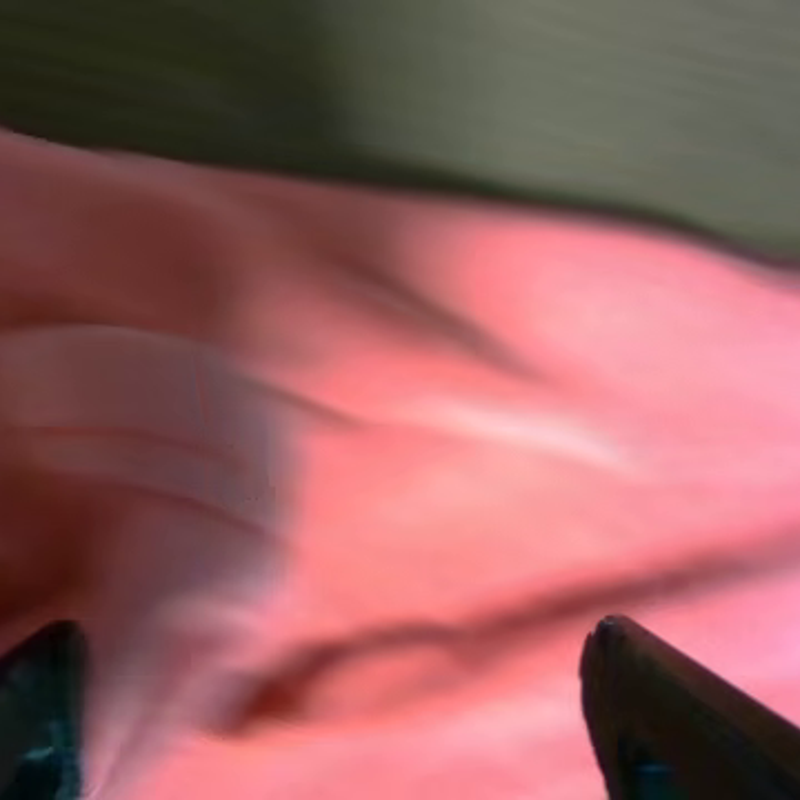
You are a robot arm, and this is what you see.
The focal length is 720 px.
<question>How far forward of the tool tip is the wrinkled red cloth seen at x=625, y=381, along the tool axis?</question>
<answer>10.4 cm</answer>
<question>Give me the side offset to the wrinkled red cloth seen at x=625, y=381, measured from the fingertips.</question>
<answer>7.7 cm right</answer>
